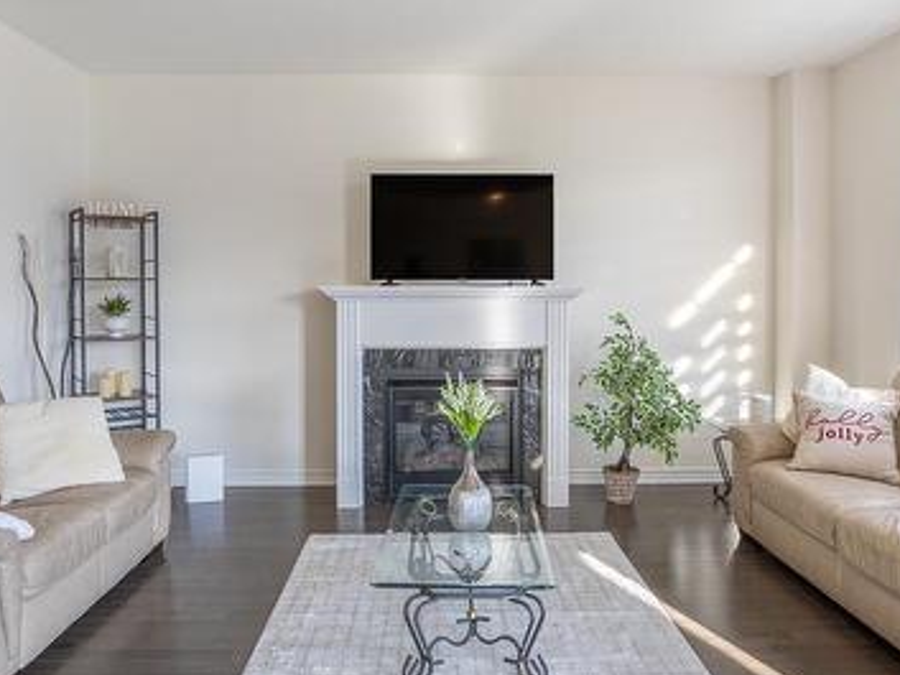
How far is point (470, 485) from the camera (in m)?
3.016
